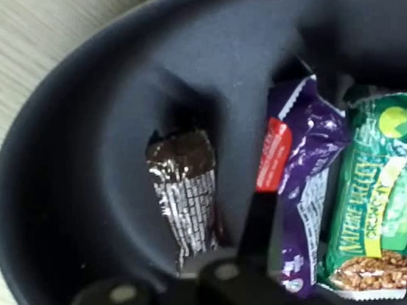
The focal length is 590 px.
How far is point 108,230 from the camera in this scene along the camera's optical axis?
323 millimetres

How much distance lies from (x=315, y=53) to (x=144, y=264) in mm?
159

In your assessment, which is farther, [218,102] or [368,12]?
[218,102]

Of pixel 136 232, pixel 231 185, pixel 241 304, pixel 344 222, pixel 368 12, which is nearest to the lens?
pixel 241 304

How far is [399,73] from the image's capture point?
0.252 m

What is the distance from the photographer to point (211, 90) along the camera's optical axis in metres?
0.270

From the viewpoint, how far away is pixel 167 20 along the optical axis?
0.815 feet

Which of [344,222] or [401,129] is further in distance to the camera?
[344,222]

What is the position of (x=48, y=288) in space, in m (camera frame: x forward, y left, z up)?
(0.290, 0.068, -0.062)

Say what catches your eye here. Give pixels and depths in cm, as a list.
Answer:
- green granola bar (380, 184): 26.0 cm

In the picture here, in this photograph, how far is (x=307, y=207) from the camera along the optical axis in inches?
11.12

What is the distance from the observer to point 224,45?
0.836 feet

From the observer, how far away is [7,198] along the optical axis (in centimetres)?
24.1

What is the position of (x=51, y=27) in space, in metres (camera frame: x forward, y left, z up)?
(0.263, 0.061, 0.052)

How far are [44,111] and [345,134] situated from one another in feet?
0.364

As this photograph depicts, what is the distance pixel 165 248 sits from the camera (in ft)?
1.101

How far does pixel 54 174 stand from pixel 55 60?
0.163ft
